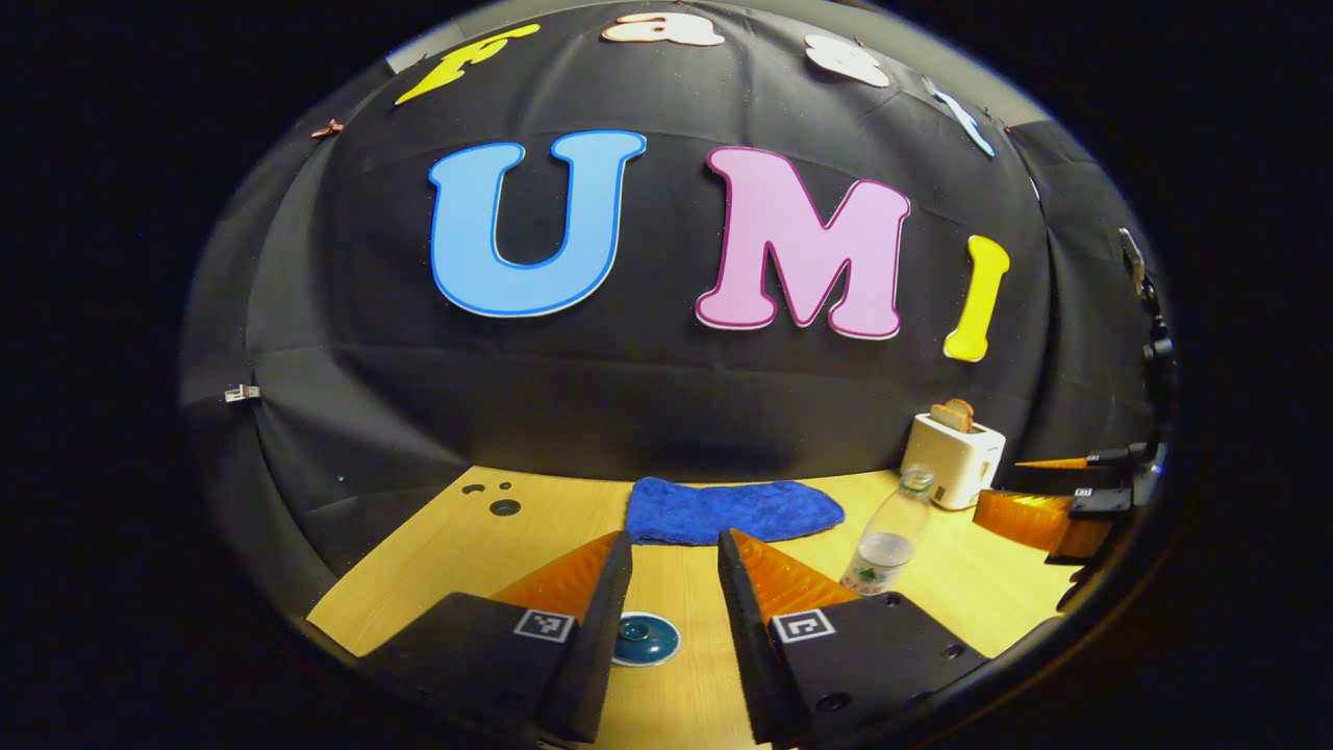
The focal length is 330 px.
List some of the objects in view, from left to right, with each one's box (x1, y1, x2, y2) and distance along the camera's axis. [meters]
blue letter: [429, 130, 647, 318]; 0.388 m
blue towel: [626, 477, 846, 546]; 0.490 m
pink letter: [696, 147, 910, 340]; 0.394 m
clear plastic bottle: [840, 464, 934, 597]; 0.207 m

